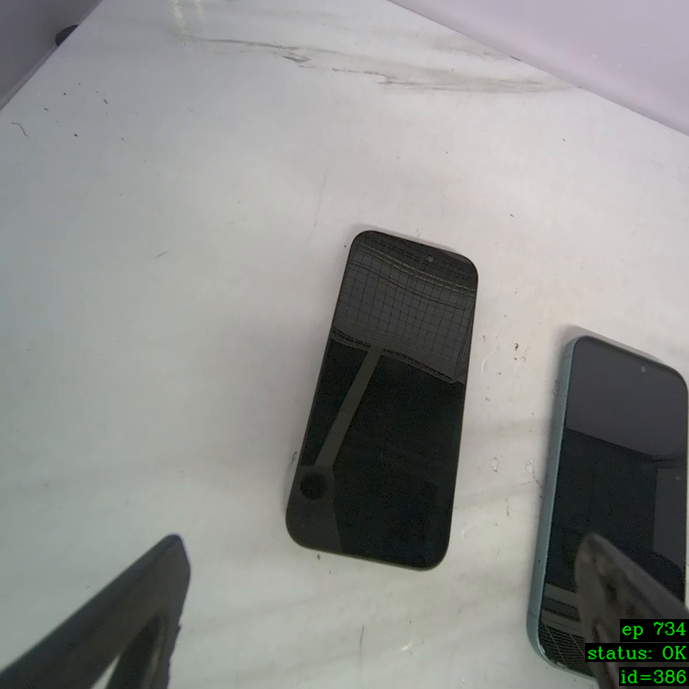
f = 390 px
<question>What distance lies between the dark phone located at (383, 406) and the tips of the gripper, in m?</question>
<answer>About 0.095 meters.</answer>
